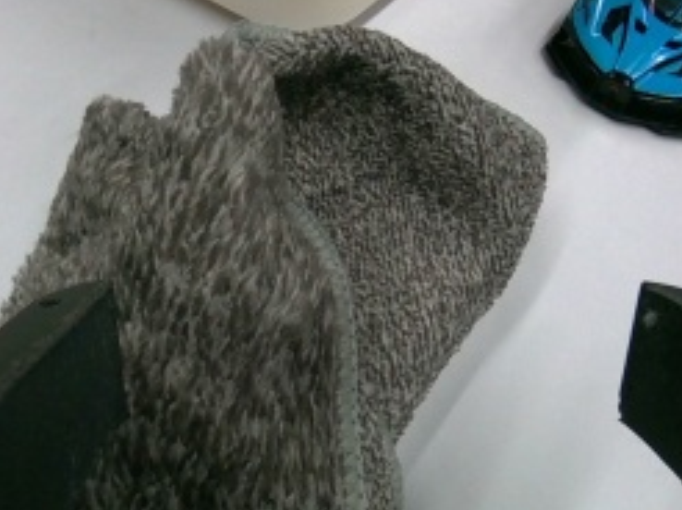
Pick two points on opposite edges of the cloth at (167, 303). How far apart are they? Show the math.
True span ~ 10.9 cm
Opposite edges: (34, 246), (414, 409)
Apparent span = sqrt((414 - 34)**2 + (409 - 246)**2) = 413 px
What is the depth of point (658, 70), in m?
0.210
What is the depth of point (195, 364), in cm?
10.7
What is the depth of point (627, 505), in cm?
15.2
